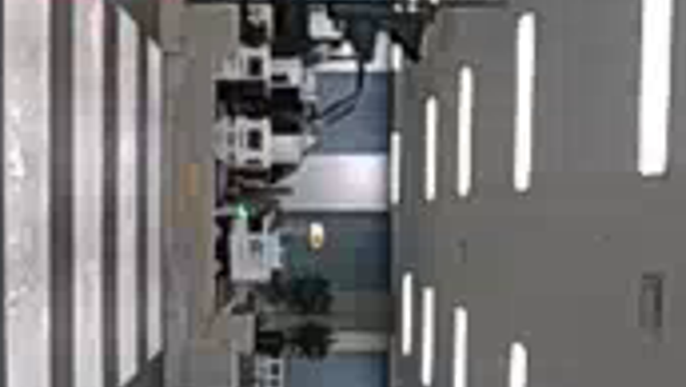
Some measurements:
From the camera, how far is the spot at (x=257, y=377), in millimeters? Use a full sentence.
Along the camera's viewing axis, the spot at (x=257, y=377) is 14263 mm out.
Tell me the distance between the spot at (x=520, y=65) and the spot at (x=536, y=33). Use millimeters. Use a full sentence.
Measured point to point, the spot at (x=520, y=65) and the spot at (x=536, y=33) are 422 mm apart.
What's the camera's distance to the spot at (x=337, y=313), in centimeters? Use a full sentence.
The camera sees the spot at (x=337, y=313) at a depth of 1432.6 cm.
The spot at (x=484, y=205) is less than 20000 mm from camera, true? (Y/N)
Y.
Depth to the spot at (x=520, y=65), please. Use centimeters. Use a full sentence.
The spot at (x=520, y=65) is at a depth of 679.2 cm.
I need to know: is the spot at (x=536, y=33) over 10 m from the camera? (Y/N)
N.
